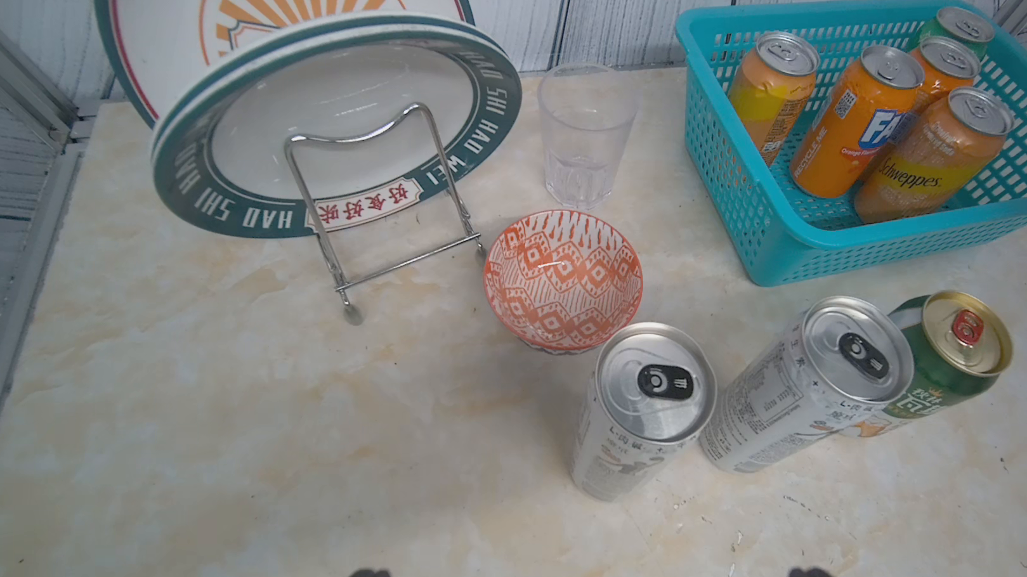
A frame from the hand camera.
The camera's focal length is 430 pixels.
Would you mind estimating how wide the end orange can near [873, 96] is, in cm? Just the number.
6.1
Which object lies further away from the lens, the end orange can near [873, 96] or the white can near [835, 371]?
end orange can
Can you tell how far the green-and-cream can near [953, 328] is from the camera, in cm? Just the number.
24.9
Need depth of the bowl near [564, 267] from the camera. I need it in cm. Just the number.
35.5
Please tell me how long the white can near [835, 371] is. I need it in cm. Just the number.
14.0
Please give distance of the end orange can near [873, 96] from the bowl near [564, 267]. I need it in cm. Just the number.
28.4
